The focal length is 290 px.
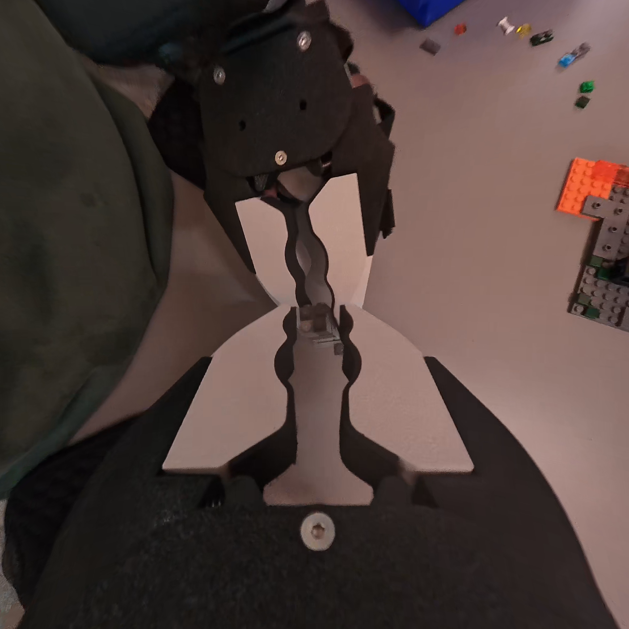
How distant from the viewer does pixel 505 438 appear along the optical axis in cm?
6.7

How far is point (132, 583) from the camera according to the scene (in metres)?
0.042

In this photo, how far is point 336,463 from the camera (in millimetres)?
230

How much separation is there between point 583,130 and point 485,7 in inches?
6.05

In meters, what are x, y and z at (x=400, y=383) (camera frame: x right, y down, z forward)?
(0.025, 0.020, 0.083)

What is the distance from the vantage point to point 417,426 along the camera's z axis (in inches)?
2.78

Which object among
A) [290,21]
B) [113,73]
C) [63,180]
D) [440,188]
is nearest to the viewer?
[290,21]

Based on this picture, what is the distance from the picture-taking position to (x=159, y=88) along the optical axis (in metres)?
0.320

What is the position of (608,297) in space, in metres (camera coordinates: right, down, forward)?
(0.225, -0.012, 0.221)

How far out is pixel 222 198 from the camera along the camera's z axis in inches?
6.34

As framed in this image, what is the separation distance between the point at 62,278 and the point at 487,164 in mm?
355

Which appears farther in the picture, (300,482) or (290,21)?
(300,482)

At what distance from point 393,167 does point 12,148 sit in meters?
0.278

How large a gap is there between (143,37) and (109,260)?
21.0cm

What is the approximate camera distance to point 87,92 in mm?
232

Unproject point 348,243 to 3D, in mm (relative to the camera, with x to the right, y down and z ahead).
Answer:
(18, -36, 153)

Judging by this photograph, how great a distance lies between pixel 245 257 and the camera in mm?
172

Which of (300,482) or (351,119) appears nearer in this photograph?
(351,119)

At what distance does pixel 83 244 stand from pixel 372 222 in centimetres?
21.9

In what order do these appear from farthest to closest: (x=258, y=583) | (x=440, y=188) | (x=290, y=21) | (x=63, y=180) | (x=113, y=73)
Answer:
1. (x=113, y=73)
2. (x=440, y=188)
3. (x=63, y=180)
4. (x=290, y=21)
5. (x=258, y=583)

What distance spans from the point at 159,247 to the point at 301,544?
28.6cm

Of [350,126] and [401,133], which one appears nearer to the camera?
[350,126]

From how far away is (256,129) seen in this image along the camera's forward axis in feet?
0.456
